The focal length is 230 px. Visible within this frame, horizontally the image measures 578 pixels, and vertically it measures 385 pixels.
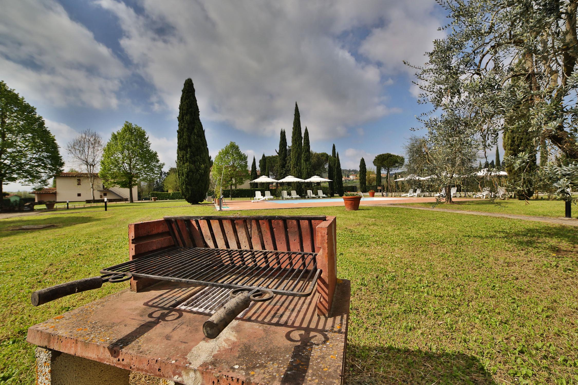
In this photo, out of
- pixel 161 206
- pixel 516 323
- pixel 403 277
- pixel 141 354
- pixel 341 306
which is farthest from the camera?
pixel 161 206

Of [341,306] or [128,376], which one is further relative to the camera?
[128,376]

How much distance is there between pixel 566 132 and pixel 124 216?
16094mm

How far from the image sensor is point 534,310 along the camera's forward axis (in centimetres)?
314

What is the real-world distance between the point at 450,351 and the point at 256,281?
230 cm

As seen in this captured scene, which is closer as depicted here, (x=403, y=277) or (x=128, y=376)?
(x=128, y=376)

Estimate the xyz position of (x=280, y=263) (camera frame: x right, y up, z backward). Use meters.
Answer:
(-0.09, -0.75, -2.46)

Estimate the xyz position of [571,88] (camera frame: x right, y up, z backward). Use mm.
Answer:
(3966, 1456, -3238)

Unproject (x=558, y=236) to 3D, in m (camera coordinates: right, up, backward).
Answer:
(6.78, -1.11, -5.82)

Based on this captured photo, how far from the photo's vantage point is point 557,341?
2.61 m

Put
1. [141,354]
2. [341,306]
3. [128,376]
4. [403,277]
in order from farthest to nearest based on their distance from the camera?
[403,277] > [128,376] > [341,306] > [141,354]

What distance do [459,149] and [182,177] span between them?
61.3ft

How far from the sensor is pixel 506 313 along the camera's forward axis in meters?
3.11

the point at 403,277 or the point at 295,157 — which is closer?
the point at 403,277

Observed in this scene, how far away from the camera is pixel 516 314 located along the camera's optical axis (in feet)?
10.1

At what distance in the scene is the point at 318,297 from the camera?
1753mm

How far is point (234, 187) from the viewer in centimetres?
4466

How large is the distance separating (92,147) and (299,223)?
41.8 meters

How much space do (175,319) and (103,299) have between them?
947mm

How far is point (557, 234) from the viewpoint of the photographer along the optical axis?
19.7 ft

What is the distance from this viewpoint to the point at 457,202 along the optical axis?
17203mm

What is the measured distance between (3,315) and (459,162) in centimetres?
800

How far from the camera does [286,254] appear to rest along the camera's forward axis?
237cm
